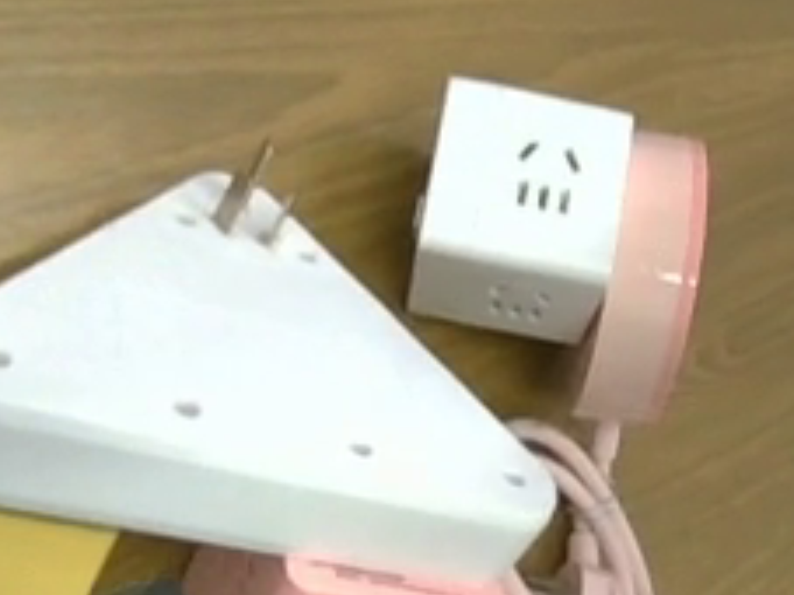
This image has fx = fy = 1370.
The red square socket adapter near column 638, row 344 is at a depth of 43.4 cm.
The true width of the red square socket adapter near column 638, row 344 is 2.6 cm.
In the real world, the longest dimension of the red square socket adapter near column 638, row 344 is about 9.4 cm.
